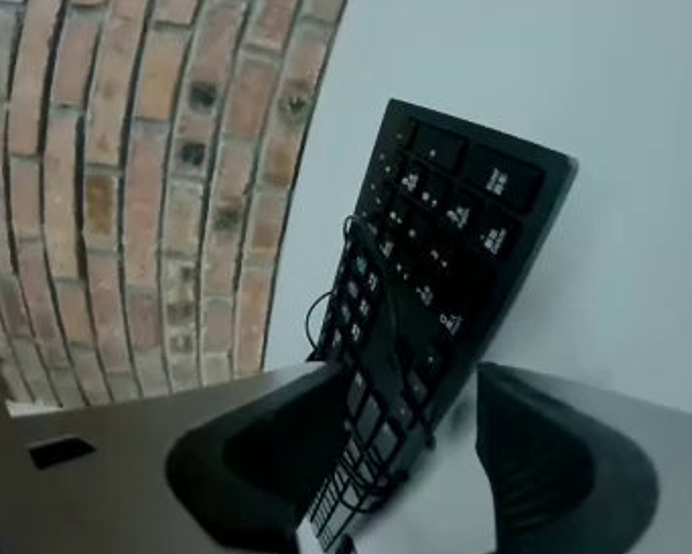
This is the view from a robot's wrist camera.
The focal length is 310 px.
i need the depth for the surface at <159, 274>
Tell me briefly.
The estimated depth of the surface at <159, 274> from the camera is 17.6in.
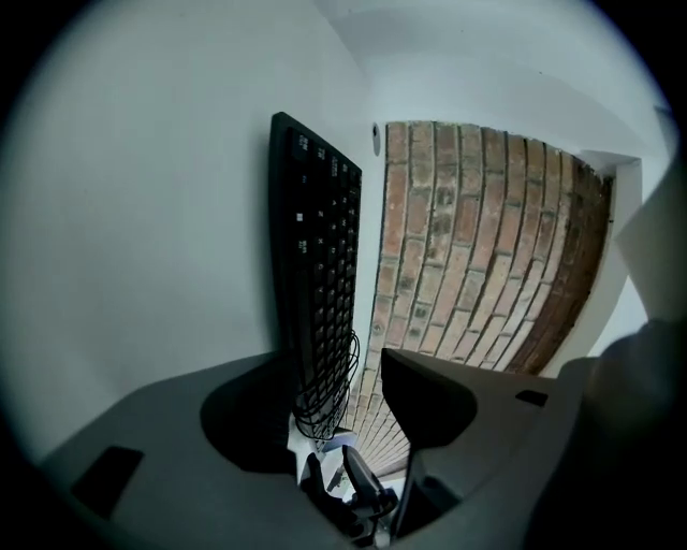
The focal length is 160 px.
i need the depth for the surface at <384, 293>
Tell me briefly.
The estimated depth of the surface at <384, 293> from the camera is 18.6in.
